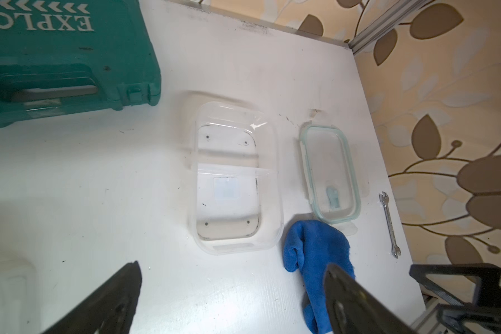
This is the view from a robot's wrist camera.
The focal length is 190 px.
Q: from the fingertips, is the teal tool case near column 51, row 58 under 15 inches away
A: yes
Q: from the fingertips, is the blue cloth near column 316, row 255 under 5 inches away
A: no
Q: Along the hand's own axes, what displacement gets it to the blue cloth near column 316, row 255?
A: 5.7 inches right, then 7.1 inches down, then 6.2 inches forward
